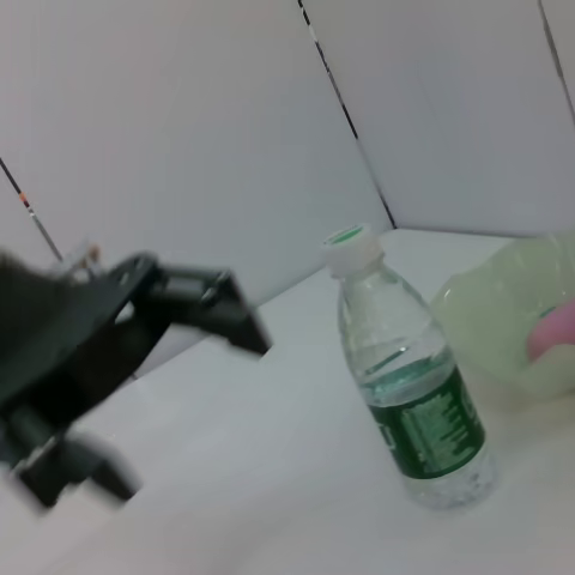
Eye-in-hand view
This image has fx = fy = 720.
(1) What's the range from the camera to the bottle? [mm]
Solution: 406
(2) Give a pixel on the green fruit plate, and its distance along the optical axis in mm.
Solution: (491, 316), 593 millimetres
